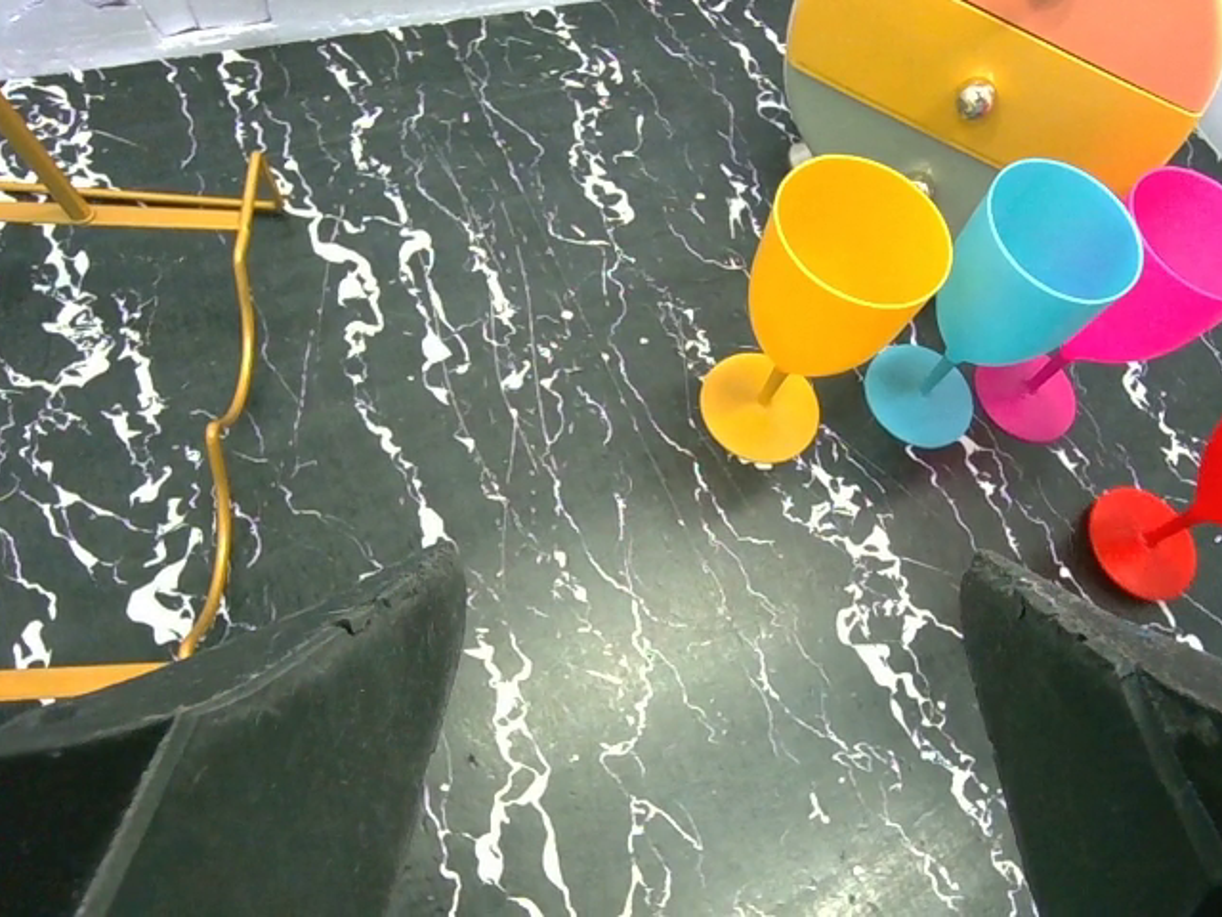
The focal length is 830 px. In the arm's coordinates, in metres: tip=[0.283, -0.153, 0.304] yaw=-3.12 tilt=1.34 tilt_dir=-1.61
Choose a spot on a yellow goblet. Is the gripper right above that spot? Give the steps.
Yellow goblet: at (854, 253)
Going straight down, the gripper lands at: (581, 754)
Gap right in the image ~ 0.110 m
Gap up in the image ~ 0.228 m
Image right, in the arm's axes = (cos(yaw), sin(yaw)) = (cos(-3.12), sin(-3.12)) = (-1.000, -0.022)
Image up, in the arm's axes = (-sin(yaw), cos(yaw)) = (0.022, -1.000)
Move = gap right * image right + gap up * image up = 0.110 * (-1.000, -0.022) + 0.228 * (0.022, -1.000) = (-0.105, -0.230) m
Goal = tip + move = (0.283, -0.153) + (-0.105, -0.230) = (0.178, -0.383) m
Distance to move = sqrt((-0.105)**2 + (-0.230)**2) = 0.253 m
Lined up (within 0.02 m)? 0.253 >= 0.02, so no
